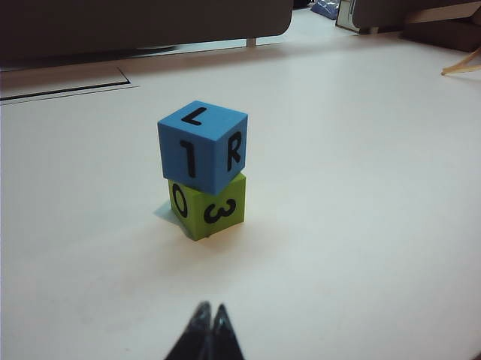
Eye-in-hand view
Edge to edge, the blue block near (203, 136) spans 0.07 metres.
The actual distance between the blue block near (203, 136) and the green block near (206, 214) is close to 0.07 metres.
